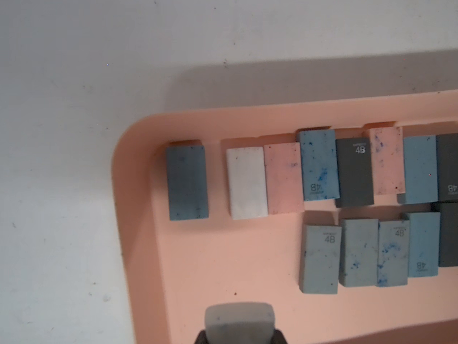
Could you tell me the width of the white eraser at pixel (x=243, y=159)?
Approx. 0.025 m
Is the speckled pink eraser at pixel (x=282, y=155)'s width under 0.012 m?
No
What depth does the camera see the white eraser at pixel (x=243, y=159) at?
Approx. 0.160 m
